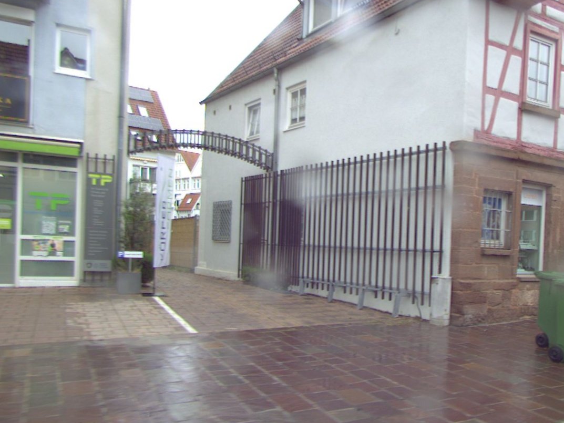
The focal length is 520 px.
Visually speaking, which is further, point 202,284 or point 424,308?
point 202,284

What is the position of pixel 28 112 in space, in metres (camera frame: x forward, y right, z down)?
(11.90, -5.44, -2.03)

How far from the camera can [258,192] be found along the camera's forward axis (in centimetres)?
1436

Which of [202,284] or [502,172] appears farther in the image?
[202,284]

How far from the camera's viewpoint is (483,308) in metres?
8.98

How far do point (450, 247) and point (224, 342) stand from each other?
8938mm

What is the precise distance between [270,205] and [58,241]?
5077 mm

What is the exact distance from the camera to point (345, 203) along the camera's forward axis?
36.8ft

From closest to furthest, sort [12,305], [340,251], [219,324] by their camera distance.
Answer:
[219,324]
[12,305]
[340,251]

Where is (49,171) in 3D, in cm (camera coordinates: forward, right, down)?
(1210, -515, -83)

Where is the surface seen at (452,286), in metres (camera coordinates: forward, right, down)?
(8.77, 2.99, 1.26)

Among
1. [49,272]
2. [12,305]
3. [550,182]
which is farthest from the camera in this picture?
[49,272]

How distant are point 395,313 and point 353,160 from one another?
10.9ft

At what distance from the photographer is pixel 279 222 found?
13304 mm

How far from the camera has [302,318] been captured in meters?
8.66

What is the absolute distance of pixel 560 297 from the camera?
20.5ft

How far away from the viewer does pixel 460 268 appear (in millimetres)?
8766

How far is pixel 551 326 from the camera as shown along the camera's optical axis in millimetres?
6310

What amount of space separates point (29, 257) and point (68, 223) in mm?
1064

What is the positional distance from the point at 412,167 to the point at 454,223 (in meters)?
1.32

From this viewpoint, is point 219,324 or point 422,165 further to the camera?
point 422,165

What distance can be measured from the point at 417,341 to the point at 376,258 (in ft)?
6.30

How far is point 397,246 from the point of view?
9.69m
